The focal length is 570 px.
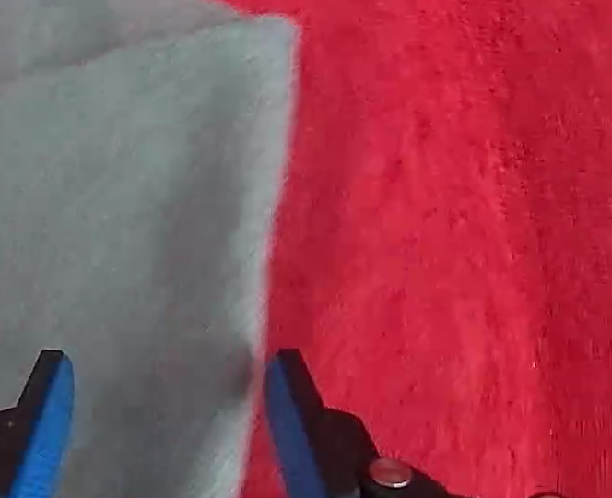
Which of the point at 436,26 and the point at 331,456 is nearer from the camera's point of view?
the point at 331,456

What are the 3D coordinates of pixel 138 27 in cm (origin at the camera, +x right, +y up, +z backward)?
(-5.5, 7.6, -17.8)

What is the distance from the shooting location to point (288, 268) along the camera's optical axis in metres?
0.18

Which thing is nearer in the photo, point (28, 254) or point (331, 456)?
point (331, 456)

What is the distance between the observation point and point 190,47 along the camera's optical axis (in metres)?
0.16

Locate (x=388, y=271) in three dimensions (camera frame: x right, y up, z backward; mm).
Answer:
(27, -7, -181)

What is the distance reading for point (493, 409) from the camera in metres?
0.18

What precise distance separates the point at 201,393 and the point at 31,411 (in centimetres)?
6.2

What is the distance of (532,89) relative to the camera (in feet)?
0.63

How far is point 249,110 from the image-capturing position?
0.529 ft

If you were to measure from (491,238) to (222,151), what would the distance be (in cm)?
9.4

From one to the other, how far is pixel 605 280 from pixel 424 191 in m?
0.08

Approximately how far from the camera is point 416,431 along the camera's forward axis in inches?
6.82

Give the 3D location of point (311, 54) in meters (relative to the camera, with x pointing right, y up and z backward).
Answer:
(0.004, 0.066, -0.189)

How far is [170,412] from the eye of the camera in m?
0.14

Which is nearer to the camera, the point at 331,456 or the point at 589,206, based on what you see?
the point at 331,456

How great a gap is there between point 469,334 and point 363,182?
61mm

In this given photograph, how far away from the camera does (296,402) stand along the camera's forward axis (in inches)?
4.04

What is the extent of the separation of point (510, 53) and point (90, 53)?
152 millimetres

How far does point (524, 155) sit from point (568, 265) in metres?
0.04

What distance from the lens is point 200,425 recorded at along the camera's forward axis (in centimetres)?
14.6
